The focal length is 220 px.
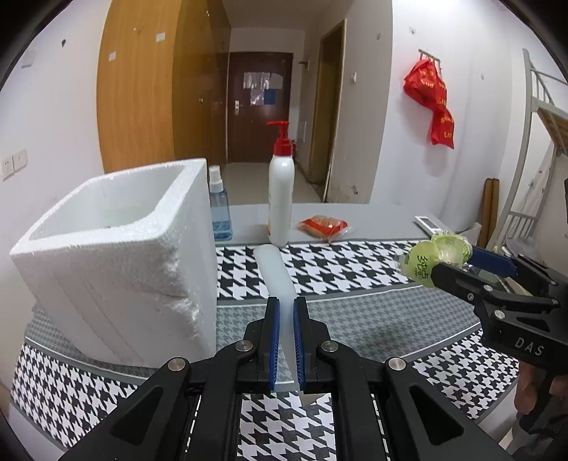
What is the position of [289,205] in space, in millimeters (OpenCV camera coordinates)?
(6, -62, 330)

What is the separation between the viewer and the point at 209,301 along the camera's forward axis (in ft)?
0.677

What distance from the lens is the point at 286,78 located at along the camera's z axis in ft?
9.278

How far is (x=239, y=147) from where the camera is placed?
3439 millimetres

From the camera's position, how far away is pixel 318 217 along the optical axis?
41.8cm

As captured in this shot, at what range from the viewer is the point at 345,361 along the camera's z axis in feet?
0.230

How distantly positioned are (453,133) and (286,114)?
2863mm

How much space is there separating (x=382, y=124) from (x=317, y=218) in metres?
1.120

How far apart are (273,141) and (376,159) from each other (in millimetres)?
2680

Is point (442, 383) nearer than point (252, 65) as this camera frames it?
Yes

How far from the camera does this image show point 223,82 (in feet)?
8.009

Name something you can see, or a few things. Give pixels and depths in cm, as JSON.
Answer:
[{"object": "red snack packet", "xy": [325, 227], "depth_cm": 38.7}, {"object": "blue spray bottle", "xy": [220, 209], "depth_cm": 34.7}, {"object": "pack", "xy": [435, 261], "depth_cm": 13.2}, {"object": "long white soft strip", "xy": [275, 270], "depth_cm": 13.6}, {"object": "foam box", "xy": [107, 248], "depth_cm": 8.9}, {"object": "mat", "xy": [355, 270], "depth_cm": 33.0}]

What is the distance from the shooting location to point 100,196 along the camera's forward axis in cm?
19.9

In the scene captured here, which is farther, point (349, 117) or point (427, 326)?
point (349, 117)

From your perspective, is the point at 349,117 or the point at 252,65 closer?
the point at 349,117

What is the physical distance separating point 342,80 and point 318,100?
2.457 ft

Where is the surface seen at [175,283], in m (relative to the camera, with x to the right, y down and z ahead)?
(-0.066, 0.022, 0.118)

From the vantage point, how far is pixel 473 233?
4.850ft
